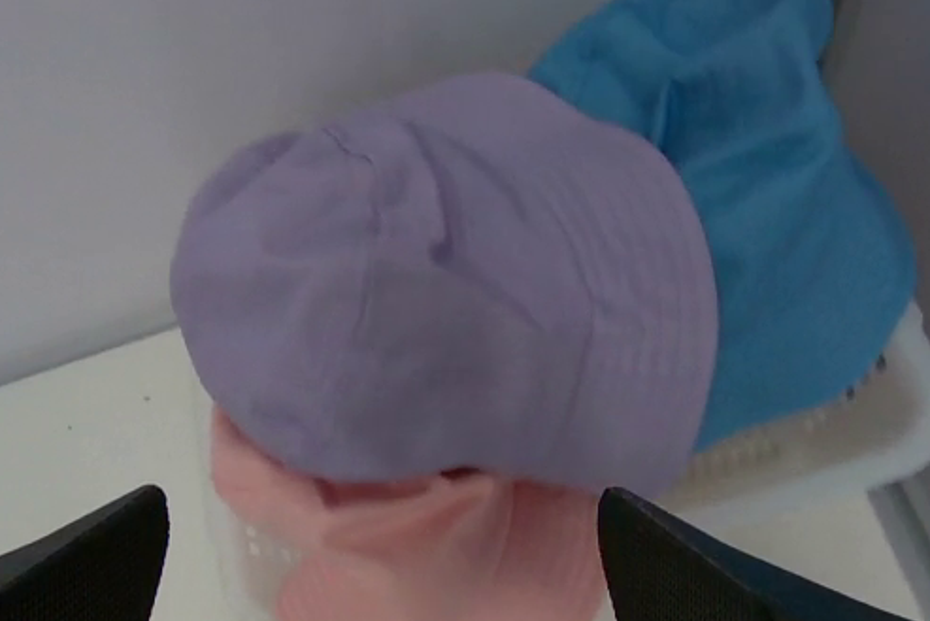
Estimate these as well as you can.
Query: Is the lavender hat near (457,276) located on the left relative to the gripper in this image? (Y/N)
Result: N
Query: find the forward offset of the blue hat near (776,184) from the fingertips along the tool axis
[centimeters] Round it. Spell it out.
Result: fourteen centimetres
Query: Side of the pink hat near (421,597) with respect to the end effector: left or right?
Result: right
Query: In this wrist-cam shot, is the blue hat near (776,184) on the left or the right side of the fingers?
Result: right
